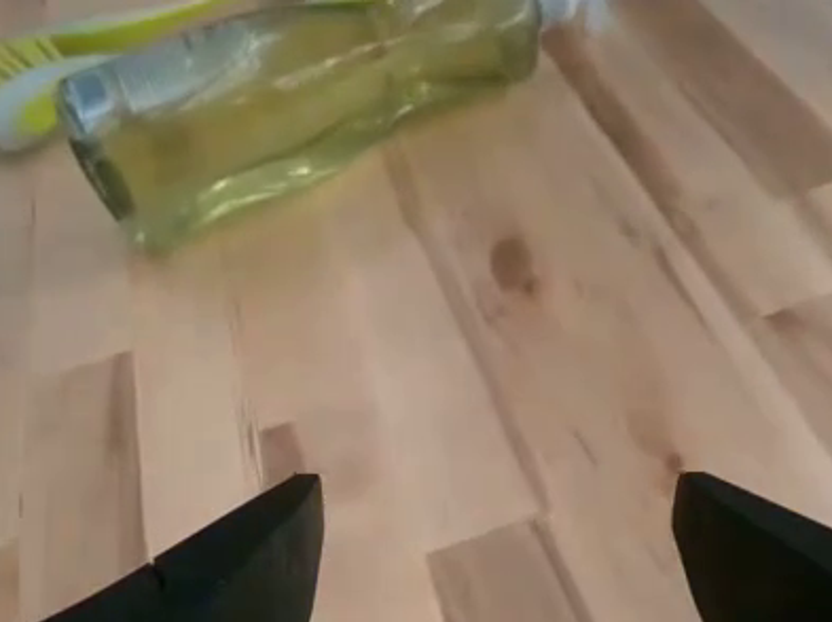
Prompt: Please say distance from gripper finger tip until the bottle near <308, 92>. Answer in a sentence.
Response: I estimate 24.0 cm.

